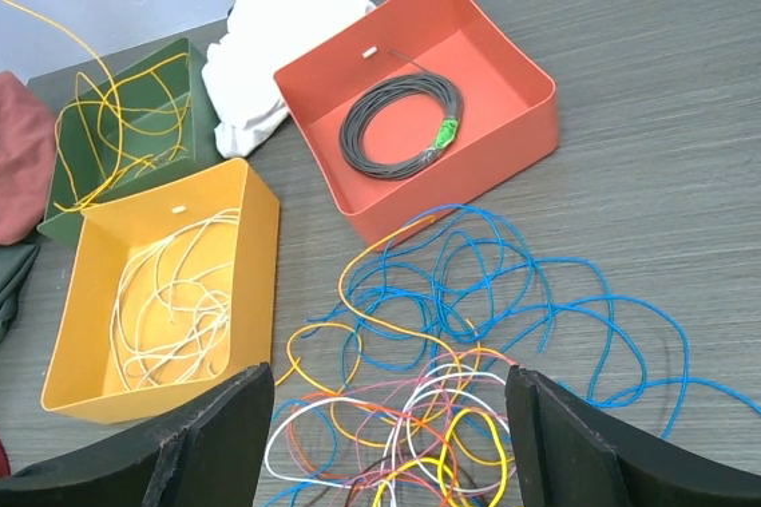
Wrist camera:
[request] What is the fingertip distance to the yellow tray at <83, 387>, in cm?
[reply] 41.5cm
